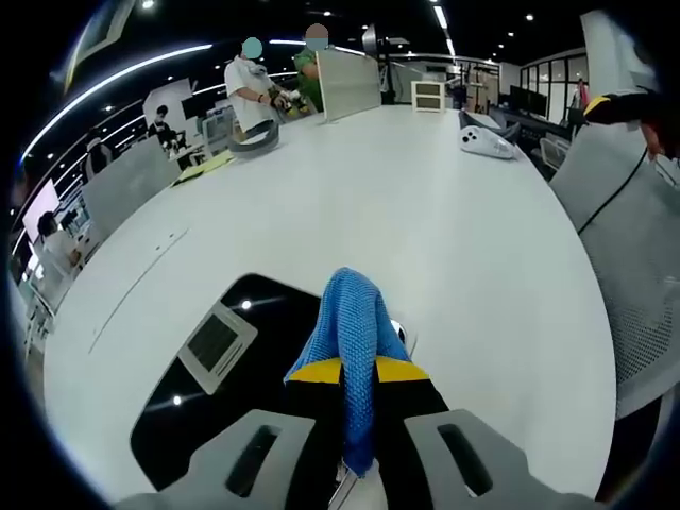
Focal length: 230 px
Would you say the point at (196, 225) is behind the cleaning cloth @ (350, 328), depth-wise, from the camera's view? Yes
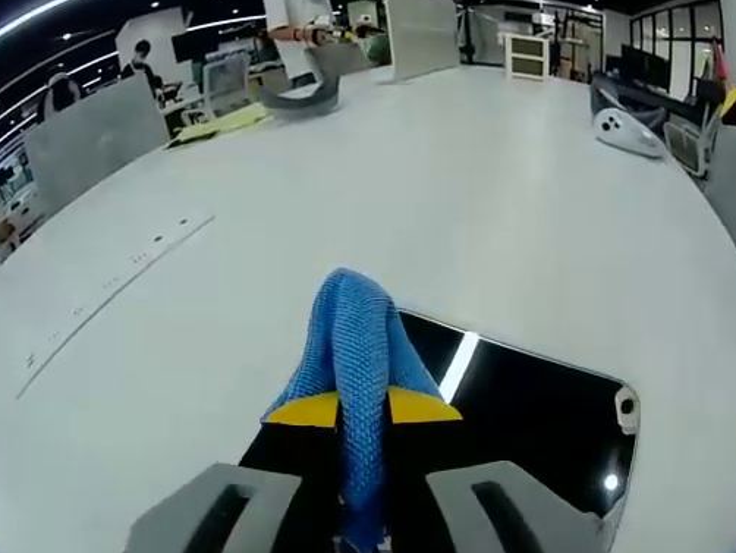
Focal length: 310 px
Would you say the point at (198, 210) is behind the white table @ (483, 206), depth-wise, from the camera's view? Yes
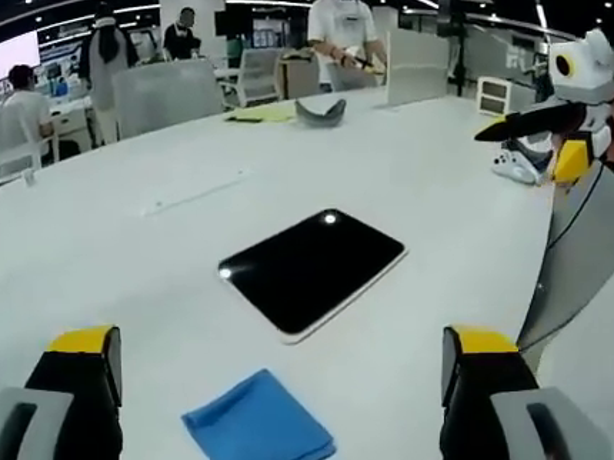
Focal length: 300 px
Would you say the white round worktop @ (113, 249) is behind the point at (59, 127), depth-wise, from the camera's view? No
